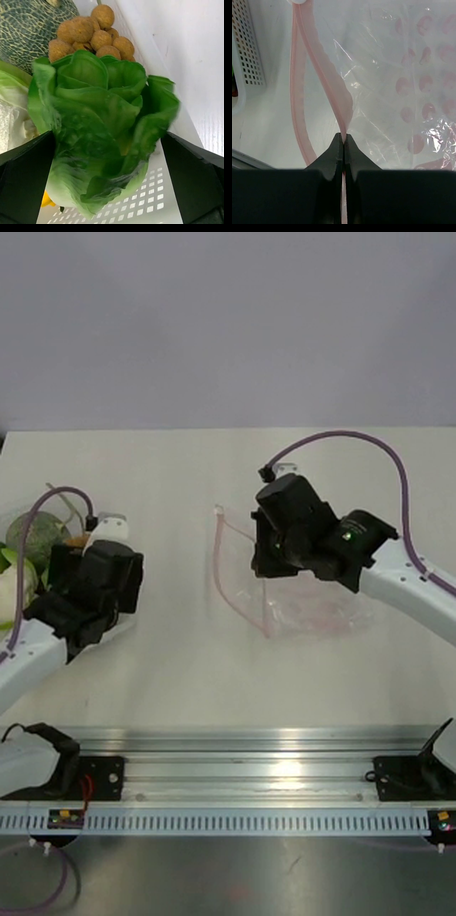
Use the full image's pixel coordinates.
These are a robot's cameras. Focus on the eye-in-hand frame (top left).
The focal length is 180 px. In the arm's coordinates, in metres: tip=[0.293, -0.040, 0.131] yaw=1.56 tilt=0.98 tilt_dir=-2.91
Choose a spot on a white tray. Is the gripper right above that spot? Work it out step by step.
White tray: pixel (167, 196)
Spot straight below the gripper: (109, 137)
Offset right in the picture ≈ 0.043 m
Offset up in the picture ≈ -0.057 m
Picture right, in the arm's axes = (cos(yaw), sin(yaw)) = (cos(1.56), sin(1.56)) = (0.011, 1.000)
Picture up, in the arm's axes = (-sin(yaw), cos(yaw)) = (-1.000, 0.011)
Move = offset right × picture right + offset up × picture up = 0.043 × (0.011, 1.000) + (-0.057) × (-1.000, 0.011) = (0.057, 0.042) m
New position = tip + move = (0.293, -0.040) + (0.057, 0.042) = (0.350, 0.002) m
Distance to move = √(0.057² + 0.042²) = 0.071 m
Lined up (within 0.02 m)? 0.071 ≥ 0.02, so no
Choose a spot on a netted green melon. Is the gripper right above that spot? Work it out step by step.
Netted green melon: pixel (23, 23)
Spot straight below the gripper: (109, 137)
Offset right in the picture ≈ -0.097 m
Offset up in the picture ≈ 0.115 m
Picture right, in the arm's axes = (cos(yaw), sin(yaw)) = (cos(1.56), sin(1.56)) = (0.011, 1.000)
Picture up, in the arm's axes = (-sin(yaw), cos(yaw)) = (-1.000, 0.011)
Move = offset right × picture right + offset up × picture up = -0.097 × (0.011, 1.000) + 0.115 × (-1.000, 0.011) = (-0.116, -0.096) m
New position = tip + move = (0.293, -0.040) + (-0.116, -0.096) = (0.177, -0.136) m
Distance to move = √((-0.116)² + (-0.096)²) = 0.151 m
Lined up (within 0.02 m)? 0.151 ≥ 0.02, so no
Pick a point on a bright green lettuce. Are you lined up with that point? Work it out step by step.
Bright green lettuce: pixel (97, 117)
Spot straight below the gripper: (109, 137)
Offset right in the picture ≈ 0.008 m, after correcting for the viewing angle (in raw pixels, the point is left of the landing spot)
Offset up in the picture ≈ 0.014 m
Picture right, in the arm's axes = (cos(yaw), sin(yaw)) = (cos(1.56), sin(1.56)) = (0.011, 1.000)
Picture up, in the arm's axes = (-sin(yaw), cos(yaw)) = (-1.000, 0.011)
Move = offset right × picture right + offset up × picture up = 0.008 × (0.011, 1.000) + 0.014 × (-1.000, 0.011) = (-0.014, 0.008) m
New position = tip + move = (0.293, -0.040) + (-0.014, 0.008) = (0.279, -0.032) m
Distance to move = √((-0.014)² + 0.008²) = 0.016 m
Lined up (within 0.02 m)? 0.016 < 0.02, so yes
